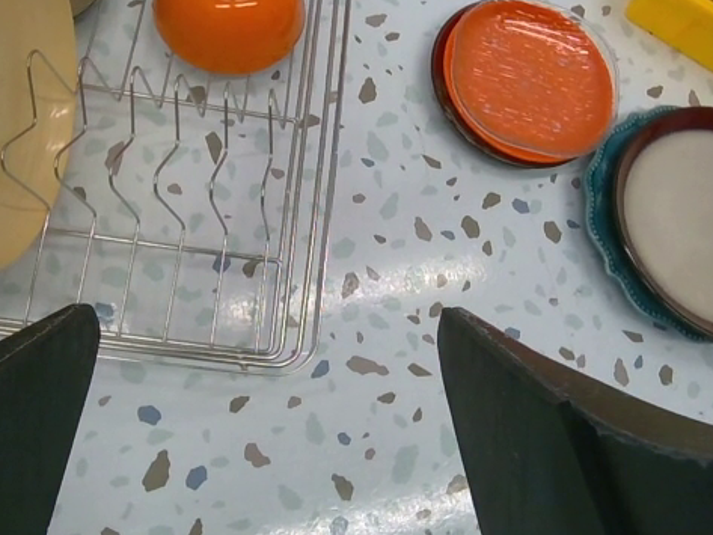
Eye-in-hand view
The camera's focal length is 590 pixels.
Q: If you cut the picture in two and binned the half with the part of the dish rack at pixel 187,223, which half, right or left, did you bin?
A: left
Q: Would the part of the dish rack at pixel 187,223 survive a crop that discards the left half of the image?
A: no
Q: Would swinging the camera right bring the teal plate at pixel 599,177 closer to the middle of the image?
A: yes
